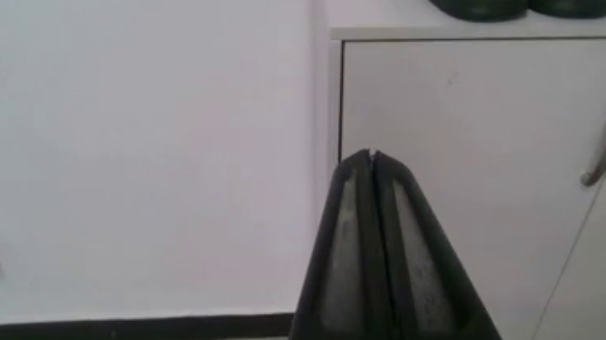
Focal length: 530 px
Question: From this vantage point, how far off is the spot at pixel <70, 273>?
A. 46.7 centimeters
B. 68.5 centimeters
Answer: B. 68.5 centimeters

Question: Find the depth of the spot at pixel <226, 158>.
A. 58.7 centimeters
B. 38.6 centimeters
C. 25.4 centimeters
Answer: A. 58.7 centimeters

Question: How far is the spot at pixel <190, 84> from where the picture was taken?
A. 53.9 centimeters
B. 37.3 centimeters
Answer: A. 53.9 centimeters

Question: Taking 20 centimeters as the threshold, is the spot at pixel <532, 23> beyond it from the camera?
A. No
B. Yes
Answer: B. Yes

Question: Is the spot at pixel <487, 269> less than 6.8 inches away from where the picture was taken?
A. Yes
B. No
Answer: B. No

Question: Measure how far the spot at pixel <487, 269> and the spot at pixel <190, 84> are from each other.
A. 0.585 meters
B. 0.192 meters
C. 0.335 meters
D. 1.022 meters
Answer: C. 0.335 meters

